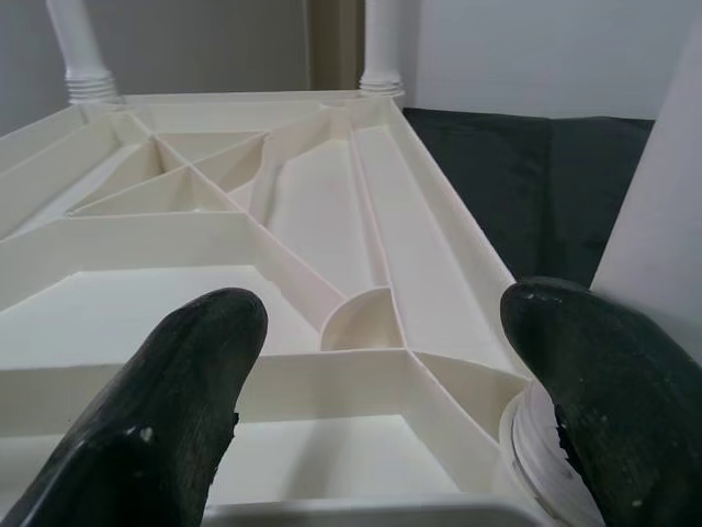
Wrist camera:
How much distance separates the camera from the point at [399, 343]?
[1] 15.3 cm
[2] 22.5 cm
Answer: 1
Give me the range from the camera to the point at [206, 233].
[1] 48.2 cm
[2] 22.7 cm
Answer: 2
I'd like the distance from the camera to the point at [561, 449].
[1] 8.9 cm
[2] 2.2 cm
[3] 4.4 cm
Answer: 1
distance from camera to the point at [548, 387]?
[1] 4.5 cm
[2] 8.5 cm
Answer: 2
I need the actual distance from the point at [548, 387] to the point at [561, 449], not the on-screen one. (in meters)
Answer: 0.015 m
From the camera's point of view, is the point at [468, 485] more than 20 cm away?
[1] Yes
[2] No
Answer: 2
